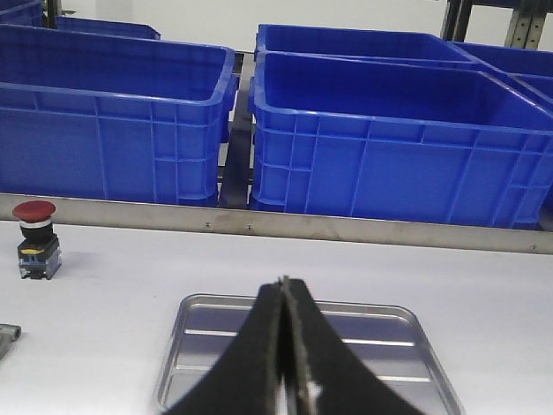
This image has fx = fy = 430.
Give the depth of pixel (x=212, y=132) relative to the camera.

556 mm.

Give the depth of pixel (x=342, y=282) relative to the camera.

516 mm.

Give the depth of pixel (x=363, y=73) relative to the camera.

808 mm.

